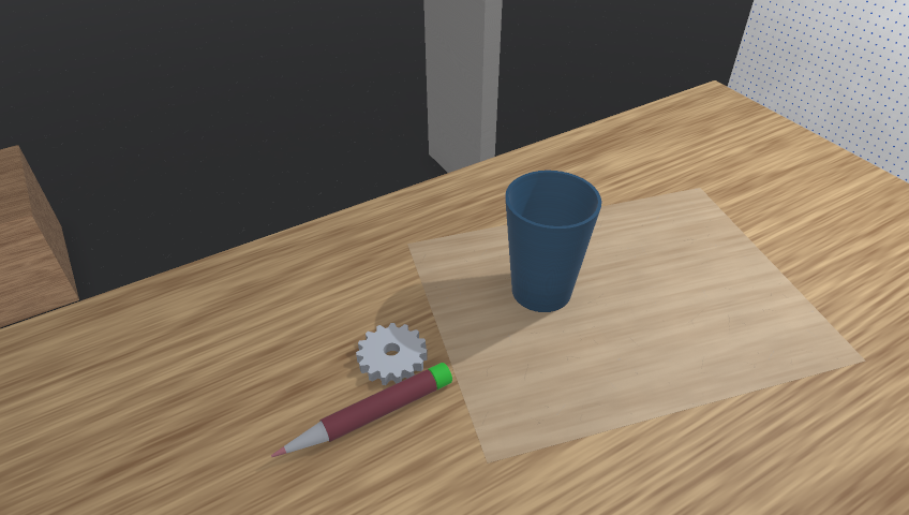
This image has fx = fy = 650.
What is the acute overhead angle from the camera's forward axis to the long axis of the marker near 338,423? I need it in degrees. Around 59 deg
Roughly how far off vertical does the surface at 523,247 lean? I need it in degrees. Around 6 deg
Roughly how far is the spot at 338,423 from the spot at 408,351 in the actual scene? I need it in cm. Around 9 centimetres
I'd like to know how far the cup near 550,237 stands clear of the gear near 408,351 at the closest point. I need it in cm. Around 10 centimetres
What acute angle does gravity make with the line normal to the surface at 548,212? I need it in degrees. Around 84 deg
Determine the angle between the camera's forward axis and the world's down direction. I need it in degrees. Around 48 deg
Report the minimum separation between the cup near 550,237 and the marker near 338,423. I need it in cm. Around 10 centimetres
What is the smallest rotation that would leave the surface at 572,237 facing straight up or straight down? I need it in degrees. Around 84 deg
